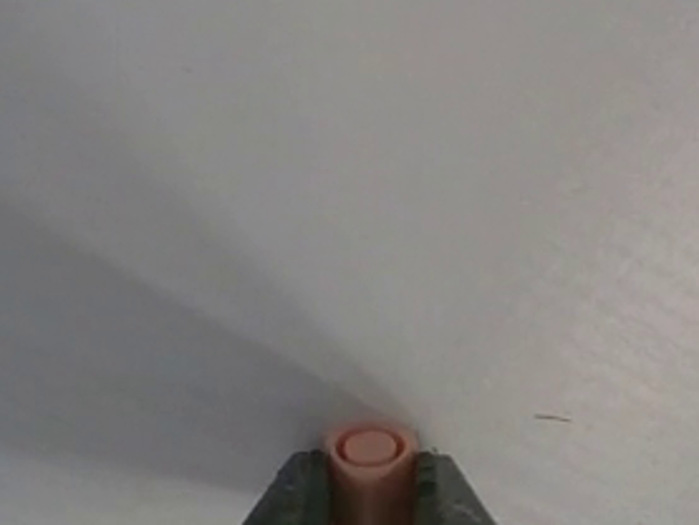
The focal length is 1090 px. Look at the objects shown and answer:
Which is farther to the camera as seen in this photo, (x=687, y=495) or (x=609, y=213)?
(x=687, y=495)

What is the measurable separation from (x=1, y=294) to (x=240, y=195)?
0.108 feet

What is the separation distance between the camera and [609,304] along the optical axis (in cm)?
13.9

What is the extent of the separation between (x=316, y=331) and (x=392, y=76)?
3.5cm

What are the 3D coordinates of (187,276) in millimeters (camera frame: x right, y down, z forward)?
(-20, 2, 135)

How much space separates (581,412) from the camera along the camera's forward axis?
0.483ft

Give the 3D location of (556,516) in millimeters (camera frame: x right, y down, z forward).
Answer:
(30, 37, 156)

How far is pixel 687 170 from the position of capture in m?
0.13

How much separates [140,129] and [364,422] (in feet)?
0.16

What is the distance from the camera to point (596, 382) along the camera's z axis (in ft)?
0.48

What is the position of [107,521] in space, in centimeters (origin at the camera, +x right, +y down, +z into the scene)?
(-3.4, 3.7, 15.3)

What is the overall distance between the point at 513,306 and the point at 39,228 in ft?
0.20

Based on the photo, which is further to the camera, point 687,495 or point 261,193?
point 687,495

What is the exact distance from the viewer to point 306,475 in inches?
5.05

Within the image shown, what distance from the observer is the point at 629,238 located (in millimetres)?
134

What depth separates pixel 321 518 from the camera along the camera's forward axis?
11.9cm

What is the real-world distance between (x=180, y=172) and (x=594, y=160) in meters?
0.05

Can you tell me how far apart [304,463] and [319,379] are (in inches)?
0.51

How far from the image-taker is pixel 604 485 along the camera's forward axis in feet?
0.50

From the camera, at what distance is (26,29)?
0.12m
